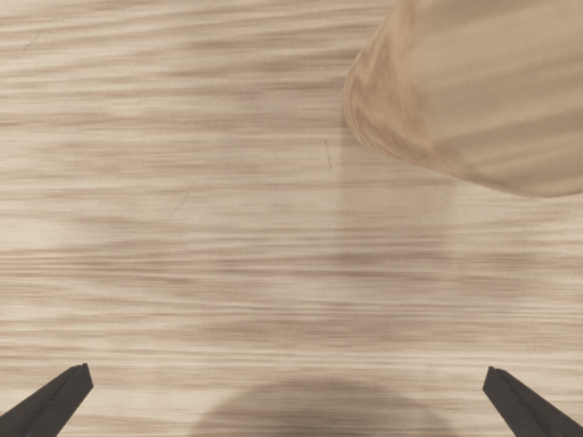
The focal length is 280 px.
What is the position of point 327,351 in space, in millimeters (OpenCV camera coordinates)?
(15, 55, 117)

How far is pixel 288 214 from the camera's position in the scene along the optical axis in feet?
0.330

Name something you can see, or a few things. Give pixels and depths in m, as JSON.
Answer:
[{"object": "cylinder", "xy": [476, 92], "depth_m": 0.032}]

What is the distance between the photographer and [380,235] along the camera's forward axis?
101 mm

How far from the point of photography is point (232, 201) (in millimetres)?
100

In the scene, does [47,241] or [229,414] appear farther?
[229,414]

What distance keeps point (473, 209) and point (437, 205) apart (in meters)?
0.012

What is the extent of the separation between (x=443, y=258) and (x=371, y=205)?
34mm

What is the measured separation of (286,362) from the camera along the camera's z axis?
0.120 metres

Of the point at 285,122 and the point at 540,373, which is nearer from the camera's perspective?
the point at 285,122

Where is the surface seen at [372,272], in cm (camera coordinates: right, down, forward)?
(3.0, 2.0, 10.6)

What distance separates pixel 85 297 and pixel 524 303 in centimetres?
17.2

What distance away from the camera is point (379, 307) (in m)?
0.110

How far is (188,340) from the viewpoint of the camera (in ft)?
0.390

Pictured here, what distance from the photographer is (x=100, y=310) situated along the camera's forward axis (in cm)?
11.6

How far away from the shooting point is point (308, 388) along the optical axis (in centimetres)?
12.4

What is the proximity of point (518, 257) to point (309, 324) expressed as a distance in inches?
3.19
